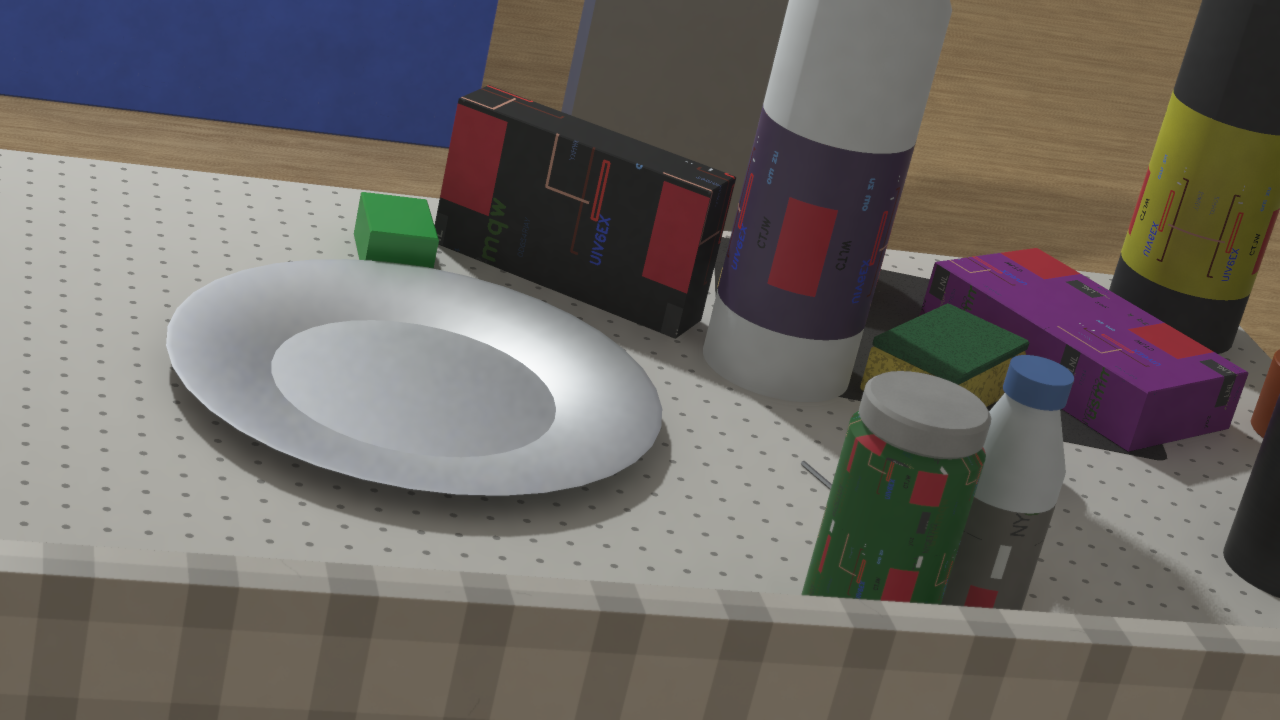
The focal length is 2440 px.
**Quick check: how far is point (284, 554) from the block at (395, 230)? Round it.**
1 foot

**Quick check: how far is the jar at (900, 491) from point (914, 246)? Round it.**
9 feet

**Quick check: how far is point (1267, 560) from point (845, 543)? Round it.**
1 foot

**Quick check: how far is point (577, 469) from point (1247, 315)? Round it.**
9 feet

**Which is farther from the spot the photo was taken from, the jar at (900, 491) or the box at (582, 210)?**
The box

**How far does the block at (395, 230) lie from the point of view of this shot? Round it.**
5 feet

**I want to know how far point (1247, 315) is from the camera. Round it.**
12 feet

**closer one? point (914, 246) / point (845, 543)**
Point (845, 543)

